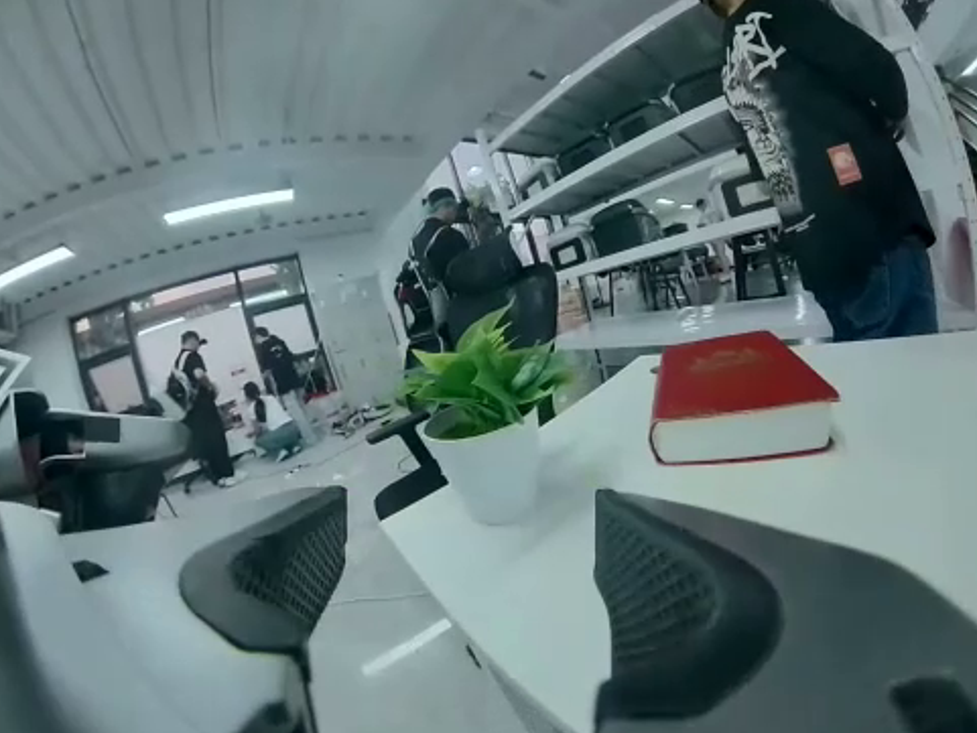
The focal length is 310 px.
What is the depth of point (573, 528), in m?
0.235
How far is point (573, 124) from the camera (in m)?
1.573
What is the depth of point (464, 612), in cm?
18.0
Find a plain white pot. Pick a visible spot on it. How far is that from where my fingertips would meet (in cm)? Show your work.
Where the fingertips would meet: pixel (443, 483), depth ≈ 10.7 cm
Plain white pot: pixel (492, 463), depth ≈ 24.4 cm
Forward = object depth − fingertip depth = 24.4 − 10.7 = 13.7 cm
Right of the fingertips ≈ 3.2 cm
Down from the fingertips ≈ 5.1 cm
Straight-line distance = √(forward² + right² + down²) = √(13.7² + 3.2² + 5.1²) = 15.0 cm
